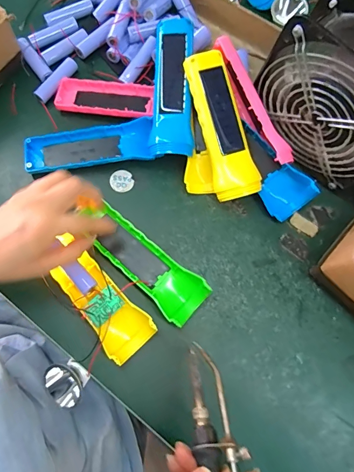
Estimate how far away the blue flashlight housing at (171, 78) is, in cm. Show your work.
Edge pixels: (170, 17), (172, 154)
Actual size ≈ 15.1 cm
Apparent size = √((172 − 170)² + (154 − 17)²) = 137 px
Focal length ≈ 360 px
Distance = focal length × actual size ÷ apparent size = 360 × 15.1 ÷ 137 = 39.7 cm
